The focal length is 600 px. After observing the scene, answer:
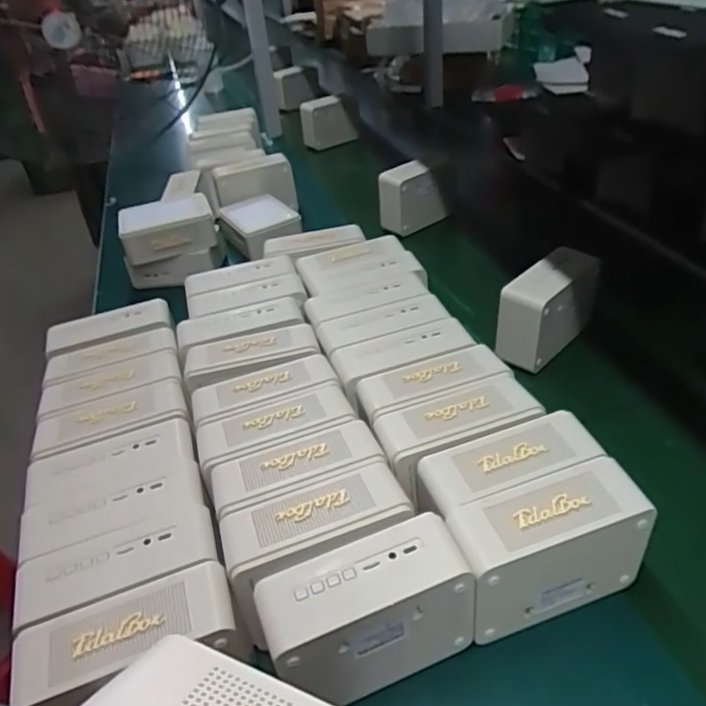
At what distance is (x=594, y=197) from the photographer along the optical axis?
987 mm

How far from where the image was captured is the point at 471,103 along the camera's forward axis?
1.53 metres

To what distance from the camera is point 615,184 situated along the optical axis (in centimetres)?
91.6

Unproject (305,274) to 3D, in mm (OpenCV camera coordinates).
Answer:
(-58, -95, 727)

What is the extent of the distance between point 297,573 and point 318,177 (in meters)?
1.11

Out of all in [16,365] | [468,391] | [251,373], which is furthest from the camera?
[16,365]

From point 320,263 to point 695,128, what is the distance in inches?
20.16

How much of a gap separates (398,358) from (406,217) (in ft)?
1.60

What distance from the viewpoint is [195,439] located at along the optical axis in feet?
1.70

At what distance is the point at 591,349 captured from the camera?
0.74m

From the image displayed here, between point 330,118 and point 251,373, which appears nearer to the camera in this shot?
point 251,373

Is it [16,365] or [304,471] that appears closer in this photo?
[304,471]

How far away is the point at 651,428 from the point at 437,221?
1.841 ft

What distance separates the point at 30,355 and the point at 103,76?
1062mm

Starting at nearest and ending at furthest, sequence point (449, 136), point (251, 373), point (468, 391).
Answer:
point (468, 391) → point (251, 373) → point (449, 136)

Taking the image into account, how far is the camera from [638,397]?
2.146ft

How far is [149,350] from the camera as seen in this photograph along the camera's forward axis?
631mm

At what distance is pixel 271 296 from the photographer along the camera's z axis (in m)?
0.69

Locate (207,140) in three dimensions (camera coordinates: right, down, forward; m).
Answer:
(-0.292, -0.427, 1.201)

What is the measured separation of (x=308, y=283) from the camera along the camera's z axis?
2.334 ft

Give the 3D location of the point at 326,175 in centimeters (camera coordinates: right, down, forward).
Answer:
(-6.0, -40.5, 136.6)

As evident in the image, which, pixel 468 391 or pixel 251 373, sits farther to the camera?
pixel 251 373

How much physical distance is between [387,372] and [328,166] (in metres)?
0.94
